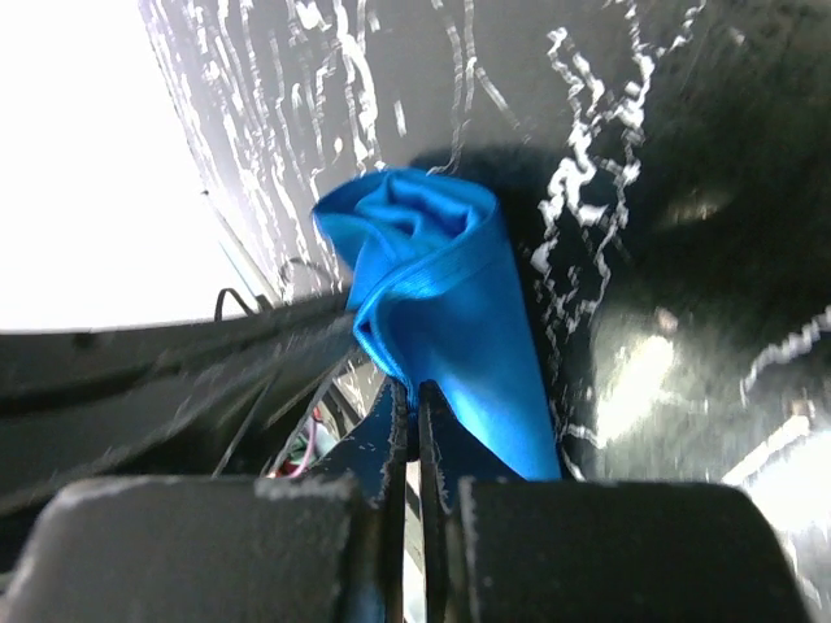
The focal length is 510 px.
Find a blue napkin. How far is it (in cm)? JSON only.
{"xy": [422, 239], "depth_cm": 13.8}
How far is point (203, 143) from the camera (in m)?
0.492
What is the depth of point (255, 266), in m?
0.554
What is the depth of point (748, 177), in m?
0.080
